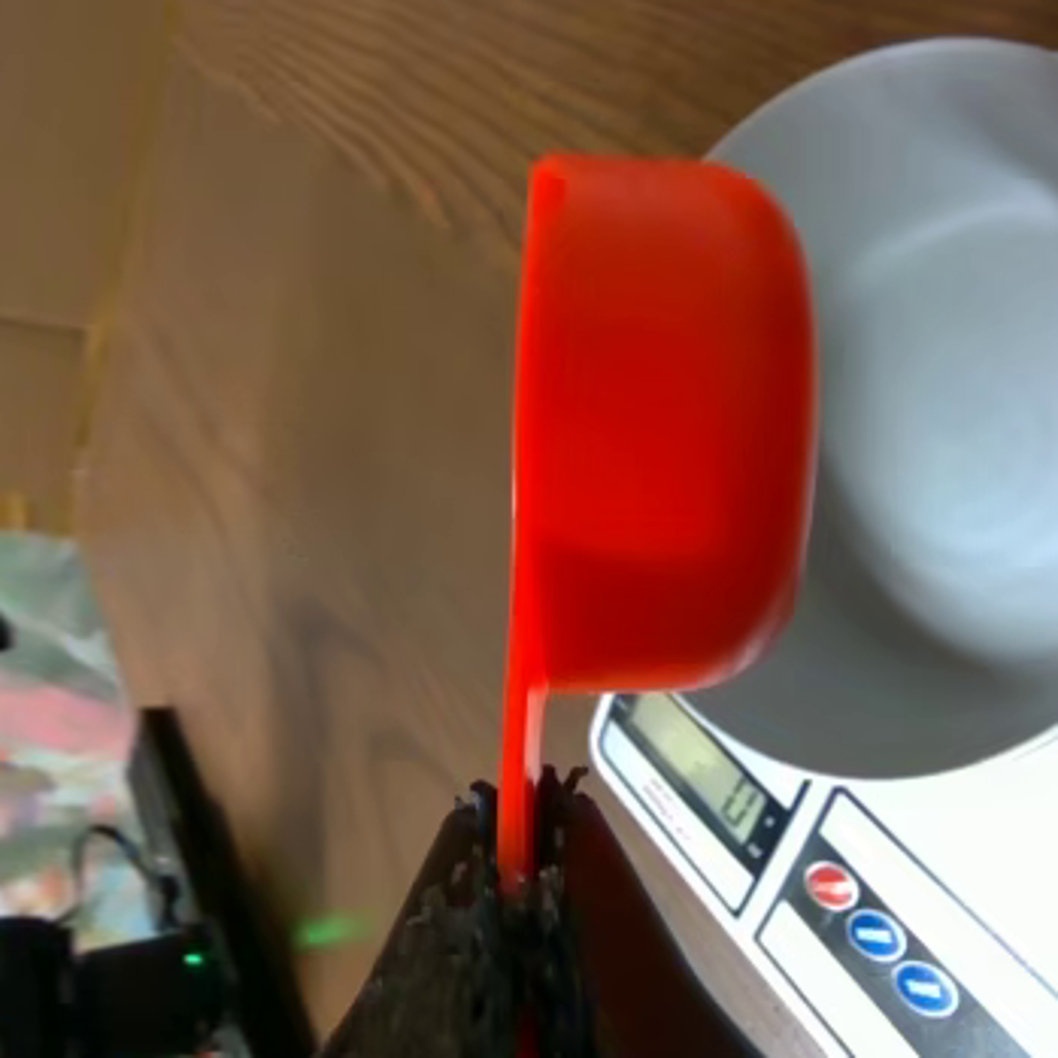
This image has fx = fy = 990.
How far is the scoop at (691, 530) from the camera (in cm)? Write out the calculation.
Real span ≈ 2.8 cm
Opposite edges: (515, 523), (803, 535)
Apparent span = √((803 - 515)² + (535 - 523)²) = 288 px
Distance from the camera = focal length × real span / apparent span = 990 × 2.8 / 288 = 9.6 cm
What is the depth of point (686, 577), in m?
0.09
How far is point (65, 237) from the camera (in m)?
0.83
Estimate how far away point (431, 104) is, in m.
0.44
